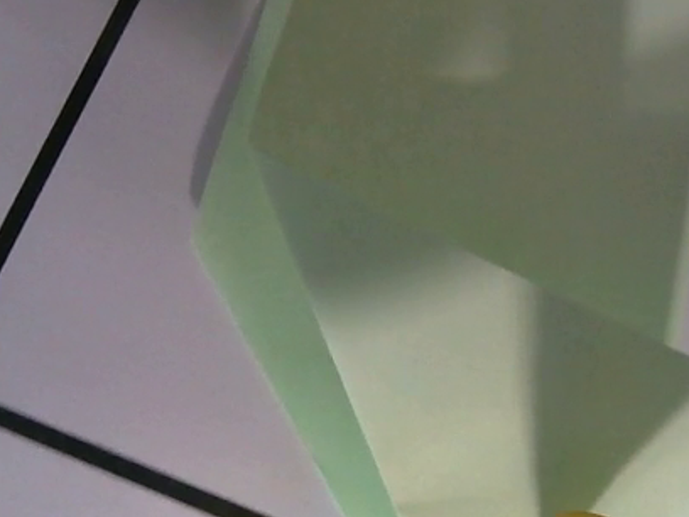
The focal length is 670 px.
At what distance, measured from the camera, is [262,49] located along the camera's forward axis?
13.9cm

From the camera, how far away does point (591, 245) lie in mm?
130

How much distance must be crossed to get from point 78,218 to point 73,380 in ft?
0.102

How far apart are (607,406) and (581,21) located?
0.258ft

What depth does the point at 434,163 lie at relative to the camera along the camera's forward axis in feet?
0.430

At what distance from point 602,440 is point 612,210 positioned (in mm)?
46

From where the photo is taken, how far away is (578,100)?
0.135 metres

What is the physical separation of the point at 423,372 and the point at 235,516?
4.4cm

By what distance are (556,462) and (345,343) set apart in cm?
4.5

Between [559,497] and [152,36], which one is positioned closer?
[559,497]

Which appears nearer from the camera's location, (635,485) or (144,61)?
(635,485)

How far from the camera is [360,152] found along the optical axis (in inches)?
5.16

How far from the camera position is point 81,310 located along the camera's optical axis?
5.09 inches

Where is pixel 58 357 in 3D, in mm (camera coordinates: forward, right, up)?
(127, -53, -19)

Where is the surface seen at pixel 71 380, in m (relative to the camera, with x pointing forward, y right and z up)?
(0.126, -0.051, -0.023)

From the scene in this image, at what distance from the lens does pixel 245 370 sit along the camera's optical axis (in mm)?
127

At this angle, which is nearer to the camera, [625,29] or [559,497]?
[559,497]

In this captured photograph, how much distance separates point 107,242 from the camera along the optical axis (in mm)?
132

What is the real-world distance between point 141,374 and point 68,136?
49 mm

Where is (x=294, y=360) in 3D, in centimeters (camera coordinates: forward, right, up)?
(12.6, -0.9, -1.9)

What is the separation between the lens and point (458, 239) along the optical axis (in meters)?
0.128
